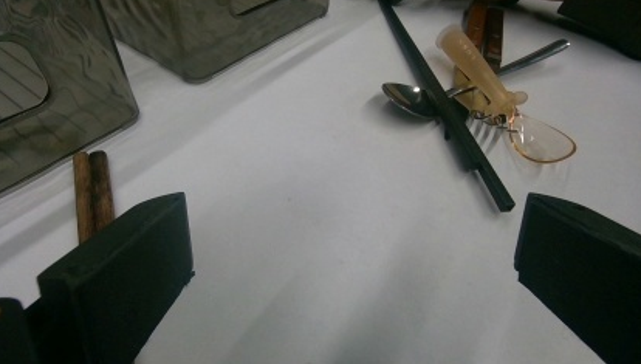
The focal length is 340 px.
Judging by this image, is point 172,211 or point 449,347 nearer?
point 172,211

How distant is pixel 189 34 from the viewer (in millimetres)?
186

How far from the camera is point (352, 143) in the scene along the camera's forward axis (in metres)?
0.195

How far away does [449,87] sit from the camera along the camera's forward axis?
0.244 meters

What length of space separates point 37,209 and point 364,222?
14.6 cm

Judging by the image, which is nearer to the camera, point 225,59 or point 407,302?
point 407,302

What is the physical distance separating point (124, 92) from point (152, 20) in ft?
0.170

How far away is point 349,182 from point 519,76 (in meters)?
0.186

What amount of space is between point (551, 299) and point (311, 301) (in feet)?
0.280

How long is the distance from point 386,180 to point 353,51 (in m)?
0.127

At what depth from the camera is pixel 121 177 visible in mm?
162

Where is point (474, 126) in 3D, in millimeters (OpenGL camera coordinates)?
(100, 36, -217)

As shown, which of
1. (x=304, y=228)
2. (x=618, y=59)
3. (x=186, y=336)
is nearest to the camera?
(x=186, y=336)

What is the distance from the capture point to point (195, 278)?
0.446 ft

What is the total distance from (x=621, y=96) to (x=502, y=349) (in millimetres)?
249

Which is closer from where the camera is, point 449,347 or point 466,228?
point 449,347

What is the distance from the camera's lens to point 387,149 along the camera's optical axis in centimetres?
19.5

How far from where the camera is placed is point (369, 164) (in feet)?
0.609

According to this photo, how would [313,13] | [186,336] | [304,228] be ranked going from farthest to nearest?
[313,13] > [304,228] > [186,336]

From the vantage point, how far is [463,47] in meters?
0.240

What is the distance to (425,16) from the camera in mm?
313

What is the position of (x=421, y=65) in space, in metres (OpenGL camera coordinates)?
(0.075, 0.086, -0.248)

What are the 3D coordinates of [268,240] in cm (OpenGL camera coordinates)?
(-2.3, -2.6, -15.0)
